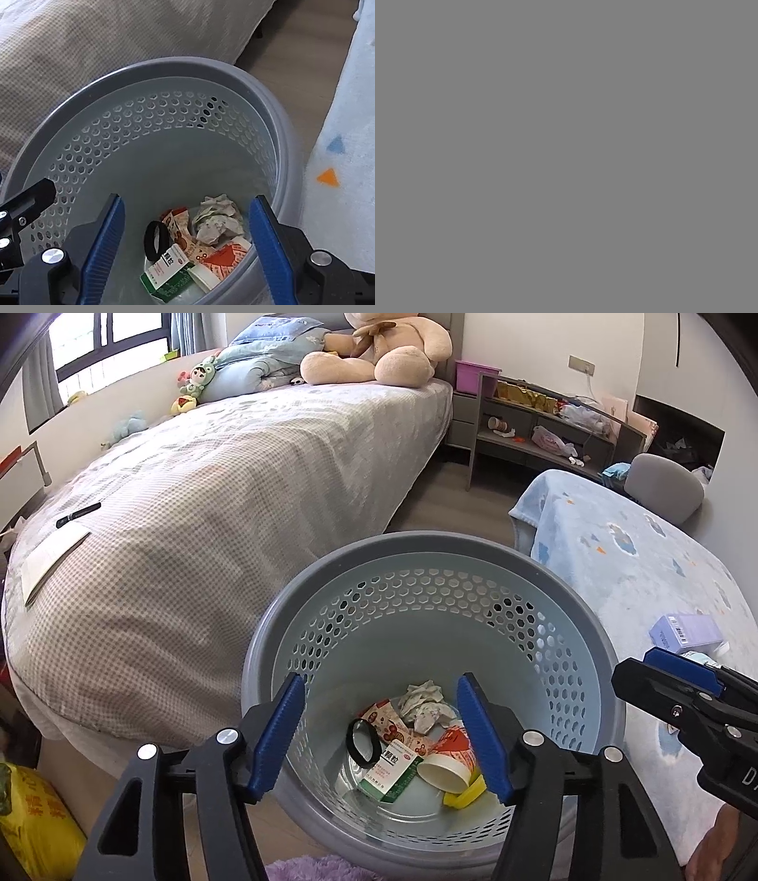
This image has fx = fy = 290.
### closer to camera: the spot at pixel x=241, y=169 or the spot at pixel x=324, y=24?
spot at pixel x=241, y=169

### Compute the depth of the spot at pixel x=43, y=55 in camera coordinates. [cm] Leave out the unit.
40.9

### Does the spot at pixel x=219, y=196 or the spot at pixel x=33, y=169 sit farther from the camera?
spot at pixel x=219, y=196

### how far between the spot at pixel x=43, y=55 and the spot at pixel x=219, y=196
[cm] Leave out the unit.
35.2

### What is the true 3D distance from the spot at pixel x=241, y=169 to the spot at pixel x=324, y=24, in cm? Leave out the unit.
92.7

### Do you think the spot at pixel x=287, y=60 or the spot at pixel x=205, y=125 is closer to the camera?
spot at pixel x=205, y=125

